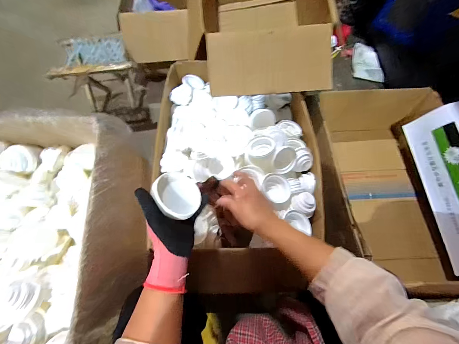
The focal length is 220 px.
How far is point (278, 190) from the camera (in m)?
0.548
